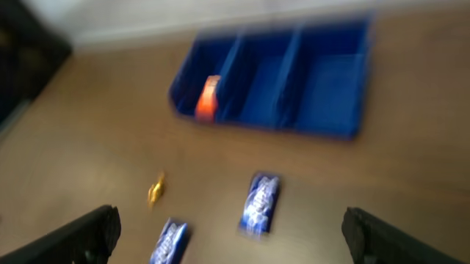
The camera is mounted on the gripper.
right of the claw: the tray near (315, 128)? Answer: yes
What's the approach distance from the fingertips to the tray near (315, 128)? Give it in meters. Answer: 0.218
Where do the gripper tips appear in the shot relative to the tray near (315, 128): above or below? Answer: below
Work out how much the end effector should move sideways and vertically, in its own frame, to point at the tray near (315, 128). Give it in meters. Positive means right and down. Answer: 0.106, 0.073
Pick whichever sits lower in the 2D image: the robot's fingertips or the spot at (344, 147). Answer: the robot's fingertips
